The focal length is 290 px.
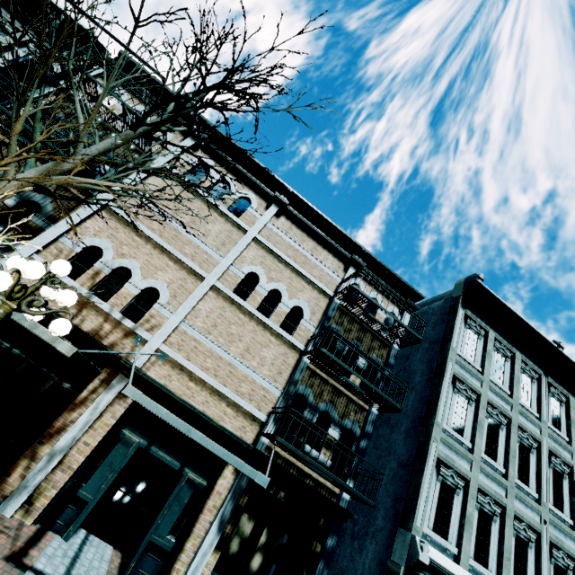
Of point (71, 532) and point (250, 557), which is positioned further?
point (250, 557)

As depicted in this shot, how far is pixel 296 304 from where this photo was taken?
10.2m

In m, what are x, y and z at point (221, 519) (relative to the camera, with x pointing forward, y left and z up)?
(6.95, 1.60, -5.62)

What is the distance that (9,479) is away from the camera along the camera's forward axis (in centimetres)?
593

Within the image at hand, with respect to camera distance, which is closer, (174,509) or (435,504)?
(174,509)

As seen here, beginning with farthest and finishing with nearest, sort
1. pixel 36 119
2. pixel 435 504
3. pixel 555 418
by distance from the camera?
pixel 555 418 → pixel 435 504 → pixel 36 119

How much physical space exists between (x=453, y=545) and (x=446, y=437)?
9.20 ft

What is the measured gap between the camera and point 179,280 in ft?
29.1

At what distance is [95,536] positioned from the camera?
6.96 meters

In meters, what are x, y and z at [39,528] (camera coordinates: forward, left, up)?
(5.94, 5.11, -4.98)

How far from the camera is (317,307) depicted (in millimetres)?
10547

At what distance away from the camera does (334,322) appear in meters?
10.6

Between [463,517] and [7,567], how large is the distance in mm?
10753

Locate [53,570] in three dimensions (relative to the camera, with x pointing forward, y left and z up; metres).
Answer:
(4.99, 4.06, -4.92)

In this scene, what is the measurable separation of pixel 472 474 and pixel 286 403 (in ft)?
21.2

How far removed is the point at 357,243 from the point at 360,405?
6323mm

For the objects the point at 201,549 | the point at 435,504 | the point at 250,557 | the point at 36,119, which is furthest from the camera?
the point at 435,504

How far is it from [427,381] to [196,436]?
9.19 m

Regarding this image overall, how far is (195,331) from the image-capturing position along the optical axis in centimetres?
849

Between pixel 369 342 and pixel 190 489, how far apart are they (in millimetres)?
7284

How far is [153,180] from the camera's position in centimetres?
982

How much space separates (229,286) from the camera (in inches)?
373
